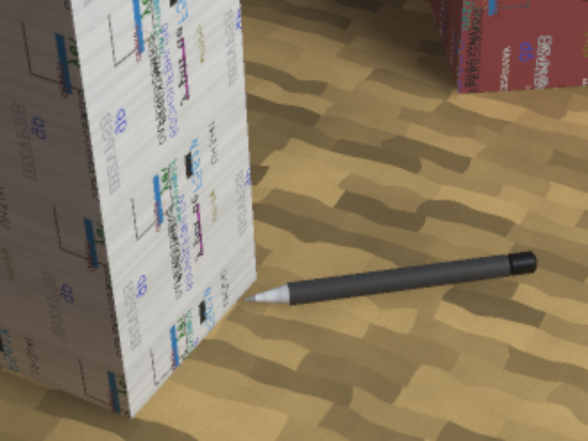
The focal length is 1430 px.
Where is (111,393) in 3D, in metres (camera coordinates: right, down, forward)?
(-0.049, 0.047, 0.400)

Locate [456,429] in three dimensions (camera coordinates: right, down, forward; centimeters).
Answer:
(4.5, 5.8, 39.5)

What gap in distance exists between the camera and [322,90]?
52.4 centimetres

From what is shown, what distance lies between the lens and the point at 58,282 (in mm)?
382

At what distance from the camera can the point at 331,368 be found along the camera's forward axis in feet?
1.362

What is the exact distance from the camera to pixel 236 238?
424mm

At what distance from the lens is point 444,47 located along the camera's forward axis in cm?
54.2

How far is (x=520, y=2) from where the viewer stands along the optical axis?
49.6 centimetres

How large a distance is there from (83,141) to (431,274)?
0.134m

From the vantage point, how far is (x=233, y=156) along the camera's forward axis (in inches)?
15.98

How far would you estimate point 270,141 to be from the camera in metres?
0.500

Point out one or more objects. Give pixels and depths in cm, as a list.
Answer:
- box (18, 61): 33.8 cm
- pen (399, 279): 43.5 cm
